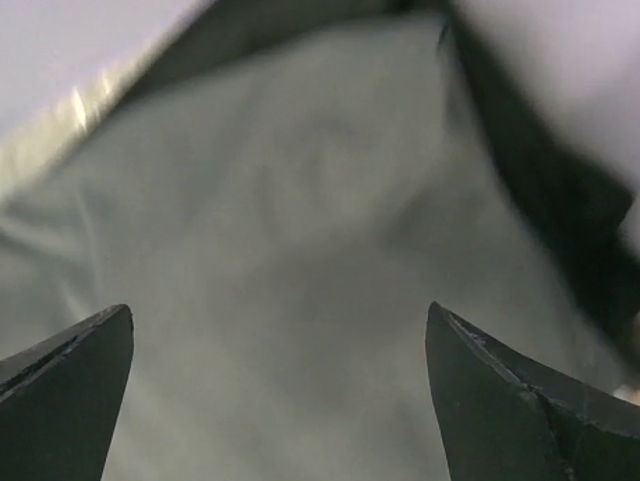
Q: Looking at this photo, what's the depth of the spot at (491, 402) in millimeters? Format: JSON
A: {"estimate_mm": 98}
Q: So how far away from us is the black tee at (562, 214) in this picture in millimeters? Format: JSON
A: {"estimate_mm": 210}
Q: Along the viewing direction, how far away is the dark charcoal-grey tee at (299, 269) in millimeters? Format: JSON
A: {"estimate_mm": 216}
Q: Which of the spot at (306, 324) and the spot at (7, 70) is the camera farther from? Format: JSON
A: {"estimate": "spot at (7, 70)"}
